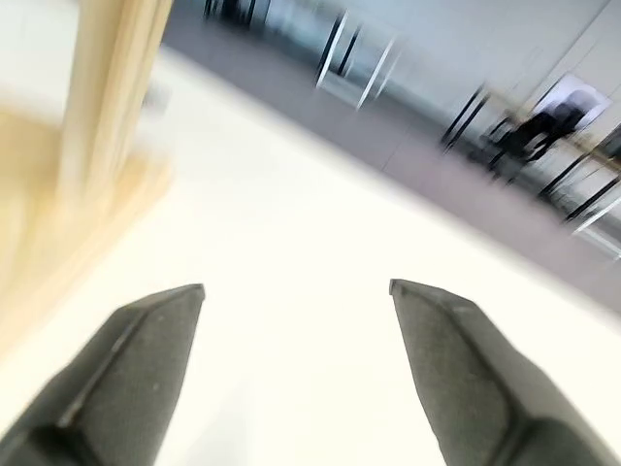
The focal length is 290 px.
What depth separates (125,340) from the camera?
0.062 meters

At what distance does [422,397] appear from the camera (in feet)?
0.265

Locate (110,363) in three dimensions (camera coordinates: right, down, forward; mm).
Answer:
(-38, 21, 57)

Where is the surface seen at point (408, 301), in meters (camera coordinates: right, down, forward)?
(0.030, 0.014, 0.089)

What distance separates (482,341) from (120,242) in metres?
0.208

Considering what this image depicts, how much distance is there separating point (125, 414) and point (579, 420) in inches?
3.27

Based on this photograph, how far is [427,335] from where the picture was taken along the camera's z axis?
78 mm

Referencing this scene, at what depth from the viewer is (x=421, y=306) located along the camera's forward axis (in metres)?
0.081

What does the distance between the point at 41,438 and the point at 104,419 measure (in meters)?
0.010

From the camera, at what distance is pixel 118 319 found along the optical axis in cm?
6.6

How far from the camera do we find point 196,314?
97 millimetres

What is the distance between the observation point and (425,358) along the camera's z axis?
79 millimetres

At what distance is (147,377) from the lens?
0.068 meters

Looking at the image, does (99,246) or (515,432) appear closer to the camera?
(515,432)

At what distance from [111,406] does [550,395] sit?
81mm

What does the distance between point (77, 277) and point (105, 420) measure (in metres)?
0.149

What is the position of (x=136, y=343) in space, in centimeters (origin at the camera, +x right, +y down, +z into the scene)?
(-3.7, 1.9, 6.4)

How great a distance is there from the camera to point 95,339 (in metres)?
0.062
